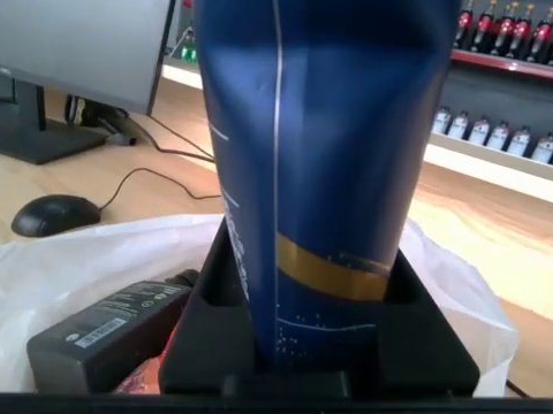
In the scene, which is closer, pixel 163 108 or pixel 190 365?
pixel 190 365

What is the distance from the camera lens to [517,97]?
165.2cm

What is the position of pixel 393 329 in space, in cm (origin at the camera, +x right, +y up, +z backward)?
(2.3, -2.4, -7.5)

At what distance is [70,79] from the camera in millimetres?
563

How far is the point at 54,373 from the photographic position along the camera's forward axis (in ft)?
0.70

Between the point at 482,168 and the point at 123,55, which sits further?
the point at 123,55

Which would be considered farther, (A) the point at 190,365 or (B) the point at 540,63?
(B) the point at 540,63

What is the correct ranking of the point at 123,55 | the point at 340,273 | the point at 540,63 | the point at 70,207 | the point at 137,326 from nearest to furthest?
the point at 340,273 → the point at 137,326 → the point at 70,207 → the point at 123,55 → the point at 540,63

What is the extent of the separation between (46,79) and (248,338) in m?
0.65

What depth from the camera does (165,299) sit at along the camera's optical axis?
10.55 inches

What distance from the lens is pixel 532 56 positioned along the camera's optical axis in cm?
132.5

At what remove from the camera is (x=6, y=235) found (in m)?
0.39

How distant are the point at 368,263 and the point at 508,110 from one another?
77.04 inches

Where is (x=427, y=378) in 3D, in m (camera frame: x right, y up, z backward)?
(0.026, -0.030, -0.066)

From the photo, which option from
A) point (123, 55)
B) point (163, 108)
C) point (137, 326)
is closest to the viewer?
point (137, 326)

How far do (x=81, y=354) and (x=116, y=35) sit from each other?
48.3 cm

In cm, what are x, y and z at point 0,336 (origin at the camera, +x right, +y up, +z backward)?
(-16.0, -7.5, -21.5)

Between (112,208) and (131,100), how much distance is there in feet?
0.56

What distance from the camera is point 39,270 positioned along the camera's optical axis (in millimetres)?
237

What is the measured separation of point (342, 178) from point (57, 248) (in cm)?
24.9

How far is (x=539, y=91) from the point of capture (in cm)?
160.6

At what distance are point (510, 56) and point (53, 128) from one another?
1.48m

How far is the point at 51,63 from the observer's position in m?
0.57
